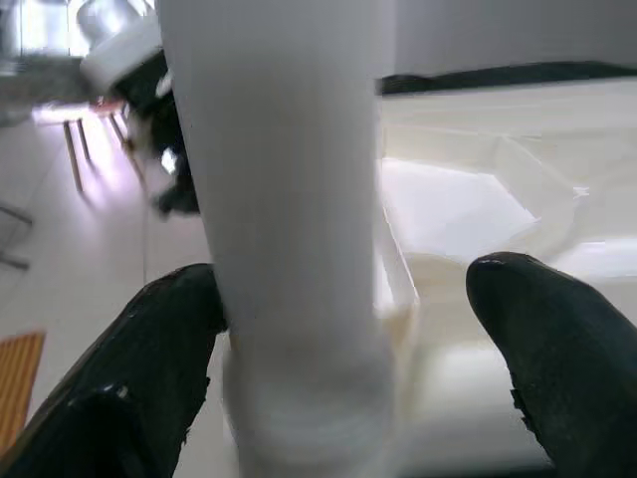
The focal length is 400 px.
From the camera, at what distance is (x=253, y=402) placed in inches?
3.37

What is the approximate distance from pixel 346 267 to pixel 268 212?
19 mm

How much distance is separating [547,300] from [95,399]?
0.075 m

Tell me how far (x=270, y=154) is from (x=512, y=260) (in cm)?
5.8

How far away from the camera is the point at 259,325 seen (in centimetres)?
7.8

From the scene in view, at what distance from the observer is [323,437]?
0.271 feet

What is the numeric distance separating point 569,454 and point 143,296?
0.078 m

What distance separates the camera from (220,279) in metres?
0.079

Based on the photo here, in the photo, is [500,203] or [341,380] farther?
[500,203]

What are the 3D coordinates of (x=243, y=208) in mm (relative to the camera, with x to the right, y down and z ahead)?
(-12, -4, 67)

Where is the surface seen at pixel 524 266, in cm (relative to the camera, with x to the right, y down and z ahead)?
(4.3, 0.7, 8.3)

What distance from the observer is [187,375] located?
0.073 m

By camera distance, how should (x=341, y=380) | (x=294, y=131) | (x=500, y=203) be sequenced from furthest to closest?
1. (x=500, y=203)
2. (x=341, y=380)
3. (x=294, y=131)

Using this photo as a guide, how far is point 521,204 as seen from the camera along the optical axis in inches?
10.44

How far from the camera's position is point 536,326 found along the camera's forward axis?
0.074 metres

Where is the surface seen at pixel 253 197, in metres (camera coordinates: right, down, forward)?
(-0.010, -0.006, 0.065)

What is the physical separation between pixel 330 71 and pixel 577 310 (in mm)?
56

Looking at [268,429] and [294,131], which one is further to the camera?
[268,429]

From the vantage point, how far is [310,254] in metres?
0.070

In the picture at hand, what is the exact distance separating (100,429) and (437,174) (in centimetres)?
26.5

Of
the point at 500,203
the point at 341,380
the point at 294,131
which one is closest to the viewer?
the point at 294,131

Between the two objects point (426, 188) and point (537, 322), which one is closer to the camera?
point (537, 322)

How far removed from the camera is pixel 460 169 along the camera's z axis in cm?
29.1
